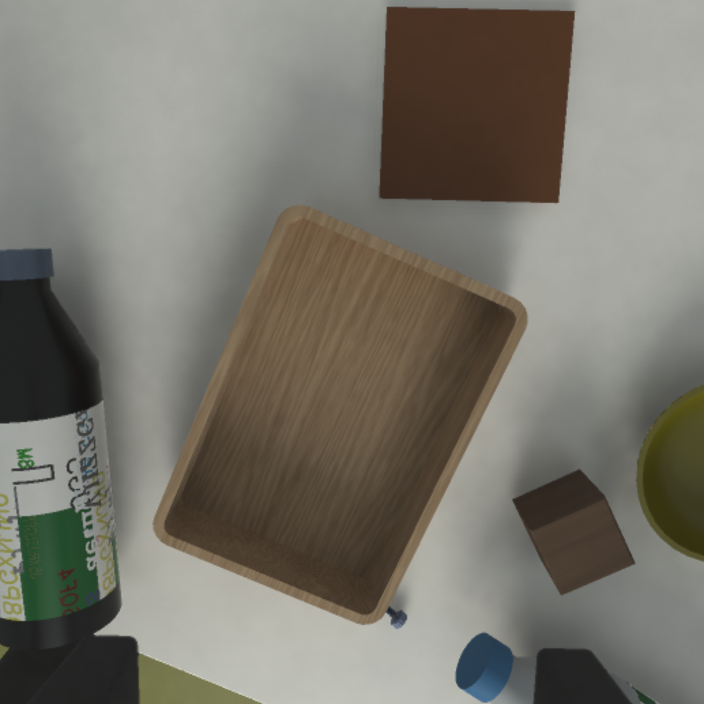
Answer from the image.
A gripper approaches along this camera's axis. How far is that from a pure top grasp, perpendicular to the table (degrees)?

around 10°

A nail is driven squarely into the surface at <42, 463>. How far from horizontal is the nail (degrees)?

around 63°

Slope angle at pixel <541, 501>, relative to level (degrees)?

around 90°

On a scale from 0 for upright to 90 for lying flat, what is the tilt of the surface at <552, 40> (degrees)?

around 90°

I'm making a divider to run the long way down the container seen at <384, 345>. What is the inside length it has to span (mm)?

around 164 millimeters

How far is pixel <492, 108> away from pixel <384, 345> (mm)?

around 125 millimeters

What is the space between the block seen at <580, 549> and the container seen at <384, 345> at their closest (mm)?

around 46 millimeters

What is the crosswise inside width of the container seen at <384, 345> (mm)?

around 111 millimeters

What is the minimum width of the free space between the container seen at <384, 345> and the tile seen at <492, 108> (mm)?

around 17 millimeters

